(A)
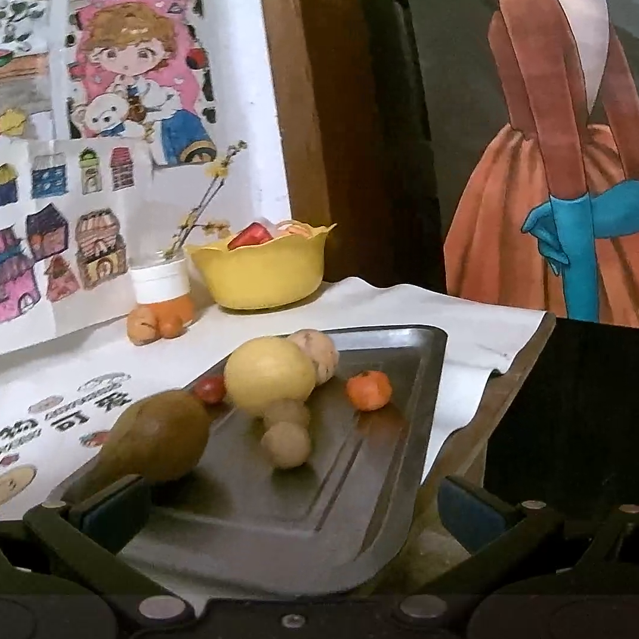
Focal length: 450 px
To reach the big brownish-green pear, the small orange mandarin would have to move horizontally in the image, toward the left.
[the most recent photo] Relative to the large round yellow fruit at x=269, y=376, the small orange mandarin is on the right in the image.
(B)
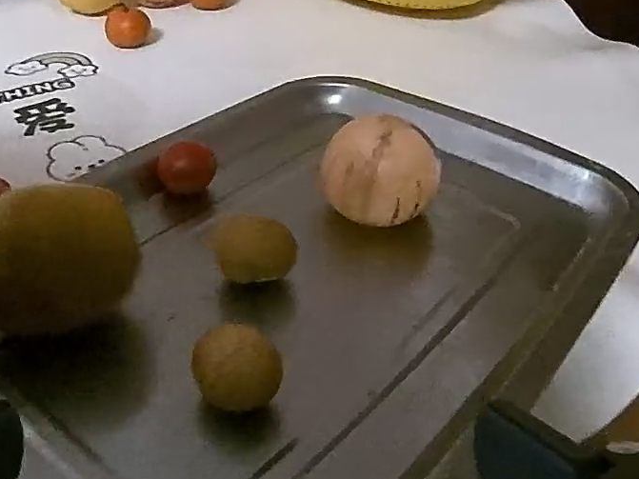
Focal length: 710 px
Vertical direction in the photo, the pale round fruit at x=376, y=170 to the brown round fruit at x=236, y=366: down.
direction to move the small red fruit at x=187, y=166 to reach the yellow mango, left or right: left
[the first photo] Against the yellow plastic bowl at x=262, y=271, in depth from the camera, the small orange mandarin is closer.
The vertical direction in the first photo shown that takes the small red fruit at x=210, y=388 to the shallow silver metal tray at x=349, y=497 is down.
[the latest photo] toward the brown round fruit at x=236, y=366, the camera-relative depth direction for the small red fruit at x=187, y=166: closer
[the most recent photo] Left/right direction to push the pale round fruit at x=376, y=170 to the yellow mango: left.
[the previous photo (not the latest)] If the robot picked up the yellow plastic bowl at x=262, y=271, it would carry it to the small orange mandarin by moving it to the right in the frame.
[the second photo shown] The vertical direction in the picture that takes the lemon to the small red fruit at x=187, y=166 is up.
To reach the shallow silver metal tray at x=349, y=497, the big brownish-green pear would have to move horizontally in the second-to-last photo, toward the right.
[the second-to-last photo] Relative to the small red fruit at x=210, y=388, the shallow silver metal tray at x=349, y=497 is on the right in the image.
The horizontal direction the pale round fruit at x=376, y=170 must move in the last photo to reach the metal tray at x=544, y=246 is right.
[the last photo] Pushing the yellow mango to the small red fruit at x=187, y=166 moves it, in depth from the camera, farther
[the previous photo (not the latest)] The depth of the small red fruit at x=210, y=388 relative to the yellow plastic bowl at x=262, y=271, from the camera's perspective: closer.
